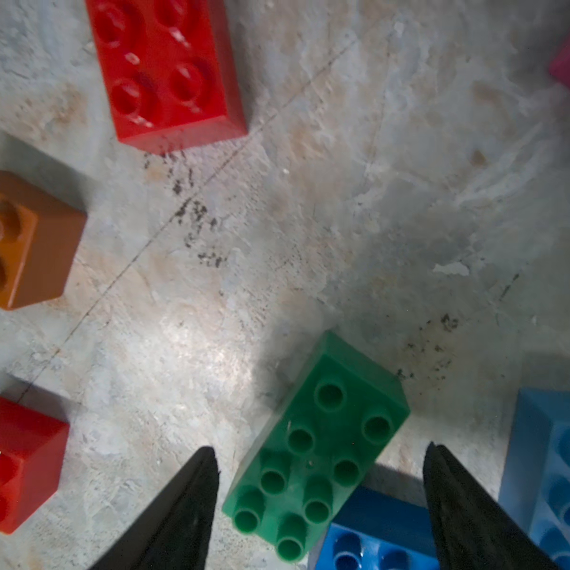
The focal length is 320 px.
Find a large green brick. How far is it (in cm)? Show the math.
Position in the image: (345, 408)
Edges: (272, 422), (360, 481)
Size in the image = √((360 − 272)² + (481 − 422)²) = 106 px
Physical size ≈ 3.2 cm
Depth = focal length × physical size / size in the image = 320 × 3.2 / 106 = 9.7 cm
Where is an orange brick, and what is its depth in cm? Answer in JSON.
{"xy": [3, 240], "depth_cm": 9.3}
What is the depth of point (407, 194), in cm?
10.4
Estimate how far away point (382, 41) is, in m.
0.10
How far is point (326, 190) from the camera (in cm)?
10.5
